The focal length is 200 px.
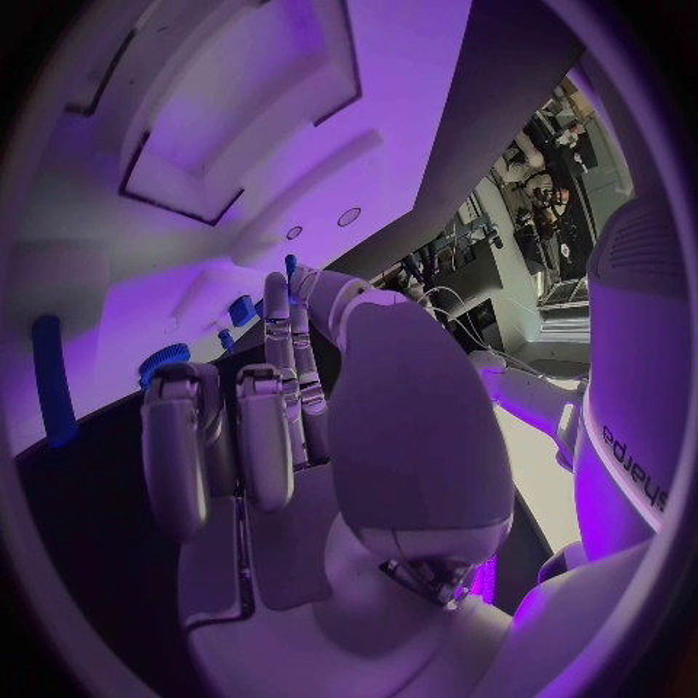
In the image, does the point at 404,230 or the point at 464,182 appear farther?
the point at 404,230

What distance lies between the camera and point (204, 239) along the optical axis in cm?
8.6

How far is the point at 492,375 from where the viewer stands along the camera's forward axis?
401mm

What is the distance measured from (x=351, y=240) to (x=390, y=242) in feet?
0.562

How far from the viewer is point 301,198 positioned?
10.0 centimetres

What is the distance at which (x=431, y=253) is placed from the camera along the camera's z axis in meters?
0.648

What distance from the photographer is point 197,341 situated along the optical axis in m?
0.197

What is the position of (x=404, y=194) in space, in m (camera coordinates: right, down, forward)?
(0.064, -0.130, 0.176)

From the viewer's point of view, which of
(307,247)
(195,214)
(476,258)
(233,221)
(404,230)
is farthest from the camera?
(476,258)

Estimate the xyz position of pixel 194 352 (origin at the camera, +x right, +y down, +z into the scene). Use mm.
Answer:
(-206, 4, 224)

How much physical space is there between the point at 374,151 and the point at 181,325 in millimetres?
186

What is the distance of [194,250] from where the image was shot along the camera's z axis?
0.087m

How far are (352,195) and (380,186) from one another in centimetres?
3.0

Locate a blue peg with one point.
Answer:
[53,381]

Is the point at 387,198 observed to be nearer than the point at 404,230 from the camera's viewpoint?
Yes

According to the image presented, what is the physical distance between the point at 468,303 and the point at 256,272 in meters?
1.522

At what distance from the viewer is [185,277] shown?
98 millimetres

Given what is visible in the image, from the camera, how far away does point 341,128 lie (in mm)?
71
